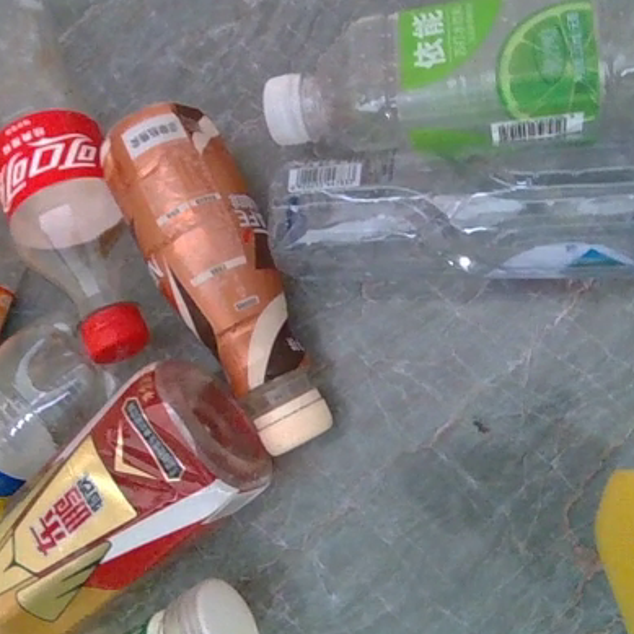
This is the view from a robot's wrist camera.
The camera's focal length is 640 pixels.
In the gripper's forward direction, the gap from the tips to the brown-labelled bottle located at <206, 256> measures 0.177 meters.
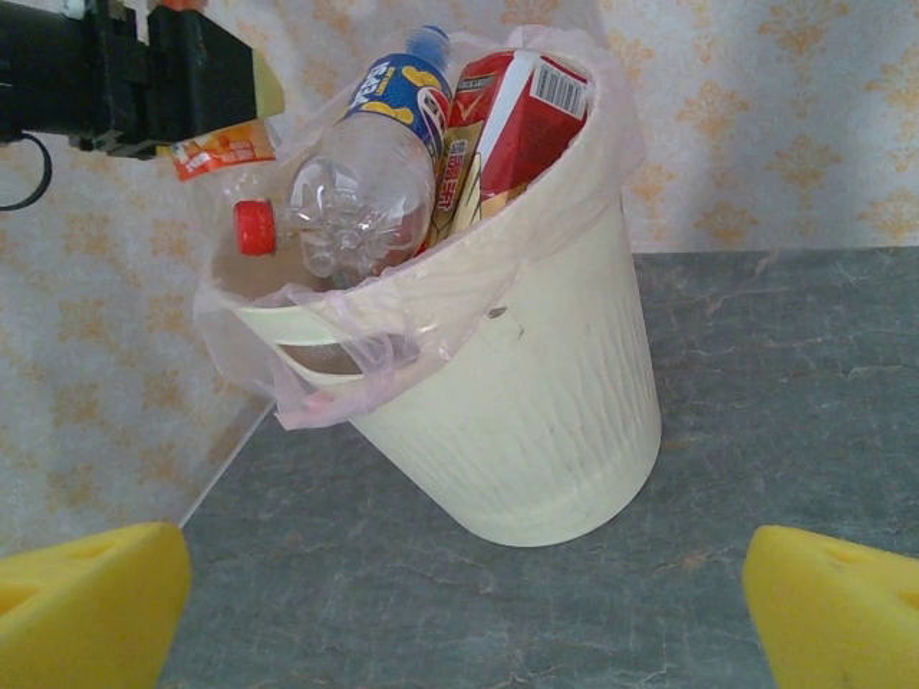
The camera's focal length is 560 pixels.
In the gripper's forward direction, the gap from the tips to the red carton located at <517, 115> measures 0.226 meters.
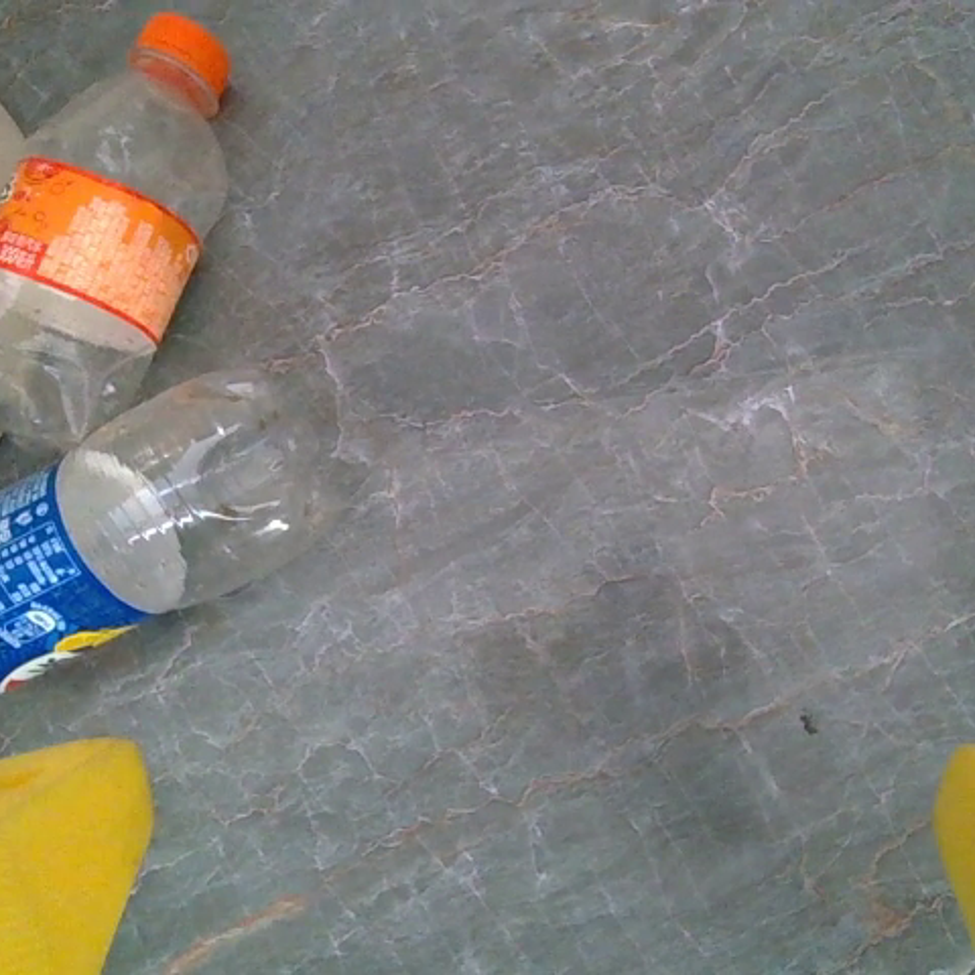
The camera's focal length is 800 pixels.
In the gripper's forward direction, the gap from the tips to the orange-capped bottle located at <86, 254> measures 0.182 meters.
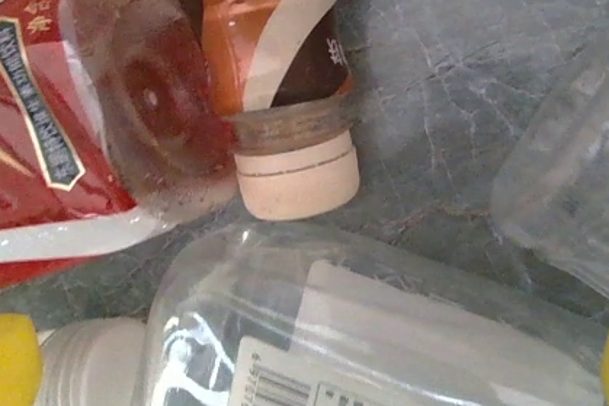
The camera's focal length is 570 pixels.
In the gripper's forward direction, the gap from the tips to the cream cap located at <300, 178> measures 0.053 meters.
